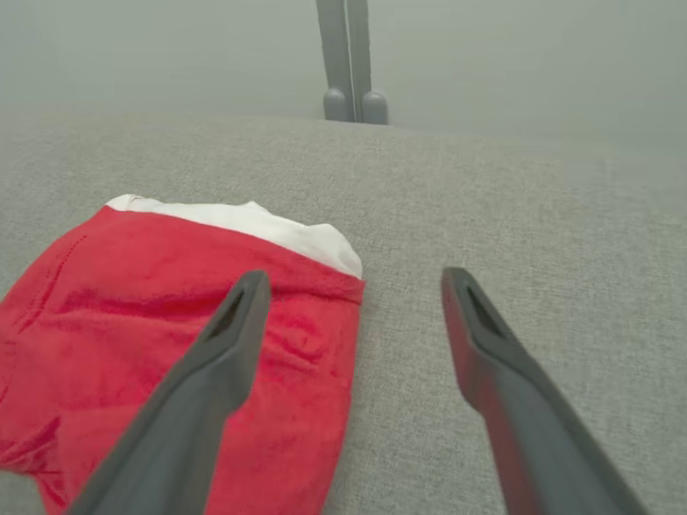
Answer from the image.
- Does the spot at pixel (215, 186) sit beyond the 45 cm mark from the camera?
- No
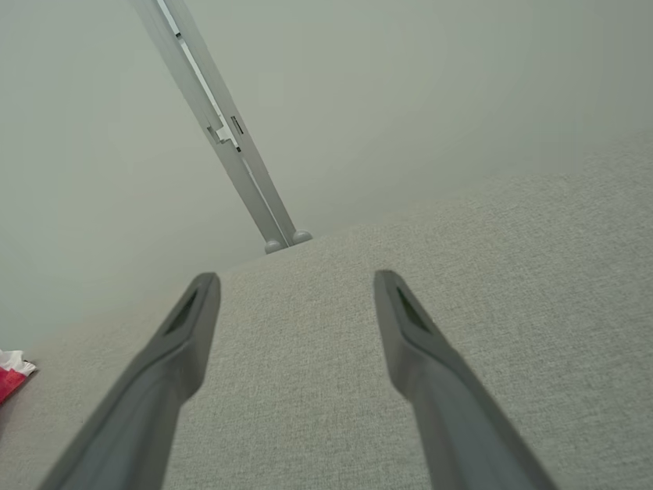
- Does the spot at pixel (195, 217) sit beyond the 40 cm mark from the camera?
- Yes
